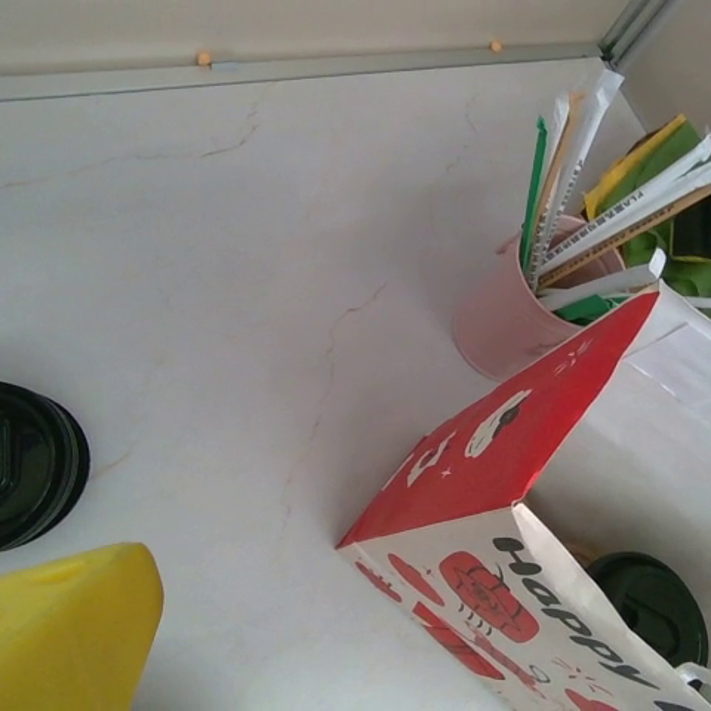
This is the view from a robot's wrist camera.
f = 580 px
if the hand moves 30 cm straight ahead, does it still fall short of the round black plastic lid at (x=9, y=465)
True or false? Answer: false
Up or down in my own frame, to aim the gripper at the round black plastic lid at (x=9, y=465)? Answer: The gripper should go down.
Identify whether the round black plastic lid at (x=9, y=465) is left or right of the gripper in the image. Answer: Left, no doubt.
